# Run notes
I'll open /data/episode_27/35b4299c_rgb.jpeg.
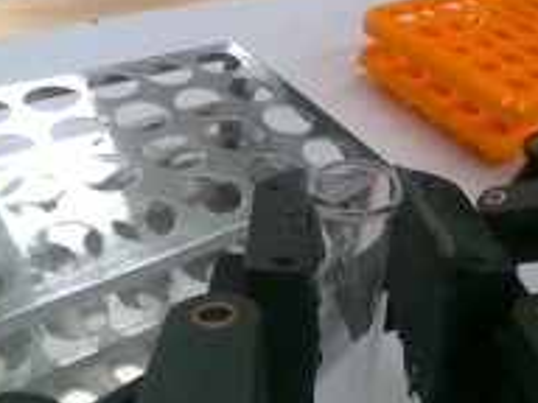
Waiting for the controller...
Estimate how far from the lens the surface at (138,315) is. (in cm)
about 18.6 cm
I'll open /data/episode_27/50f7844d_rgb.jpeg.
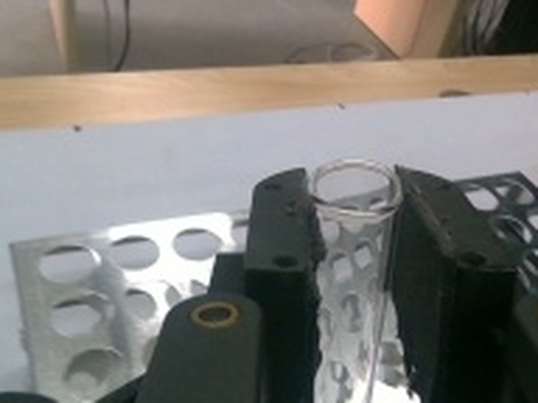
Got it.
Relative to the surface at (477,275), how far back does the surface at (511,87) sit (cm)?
about 52.4 cm
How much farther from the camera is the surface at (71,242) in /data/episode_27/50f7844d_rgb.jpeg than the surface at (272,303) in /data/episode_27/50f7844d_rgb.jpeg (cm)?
about 14.3 cm
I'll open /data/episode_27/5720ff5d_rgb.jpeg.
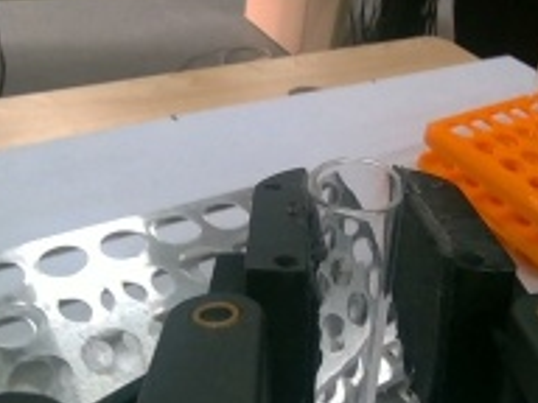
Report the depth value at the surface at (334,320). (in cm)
about 10.9 cm
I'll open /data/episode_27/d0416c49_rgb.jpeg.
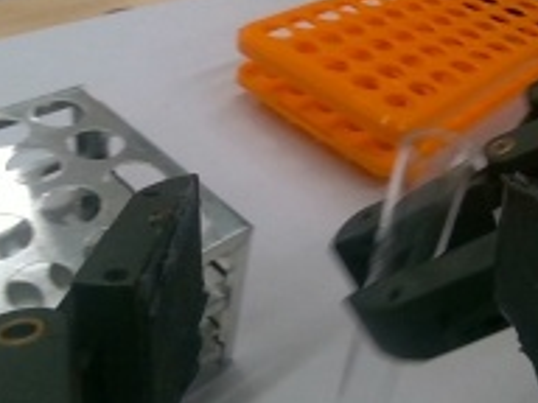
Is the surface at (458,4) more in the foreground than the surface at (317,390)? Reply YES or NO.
NO
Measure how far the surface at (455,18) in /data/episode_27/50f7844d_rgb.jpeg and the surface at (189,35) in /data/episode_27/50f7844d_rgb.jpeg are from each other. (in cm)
about 85.3 cm
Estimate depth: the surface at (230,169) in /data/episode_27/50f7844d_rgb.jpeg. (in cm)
about 39.3 cm
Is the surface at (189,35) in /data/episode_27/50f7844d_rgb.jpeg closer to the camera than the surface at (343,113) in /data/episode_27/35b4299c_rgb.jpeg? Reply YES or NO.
NO
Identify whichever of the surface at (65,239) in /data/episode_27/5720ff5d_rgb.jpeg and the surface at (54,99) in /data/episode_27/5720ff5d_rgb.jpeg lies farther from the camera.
the surface at (54,99) in /data/episode_27/5720ff5d_rgb.jpeg
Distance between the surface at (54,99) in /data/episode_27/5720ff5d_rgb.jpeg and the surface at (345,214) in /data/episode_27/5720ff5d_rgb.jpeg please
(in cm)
about 44.7 cm
